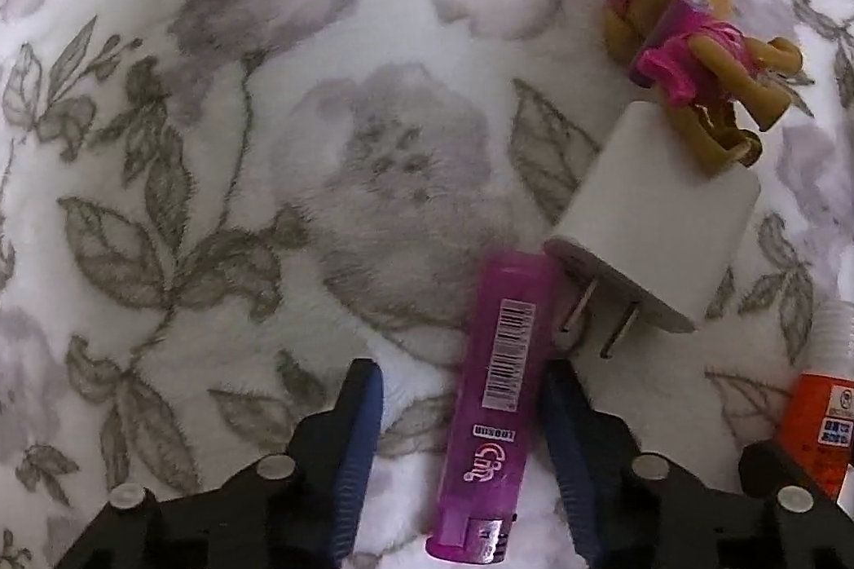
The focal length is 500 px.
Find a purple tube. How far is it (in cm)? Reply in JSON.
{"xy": [510, 328], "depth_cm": 11.7}
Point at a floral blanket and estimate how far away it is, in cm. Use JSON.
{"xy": [194, 96], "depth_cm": 13.9}
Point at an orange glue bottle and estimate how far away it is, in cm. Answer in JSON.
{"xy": [818, 424], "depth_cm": 10.9}
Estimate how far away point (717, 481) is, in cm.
12.1
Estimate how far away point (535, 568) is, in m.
0.12
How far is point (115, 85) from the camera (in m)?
0.14
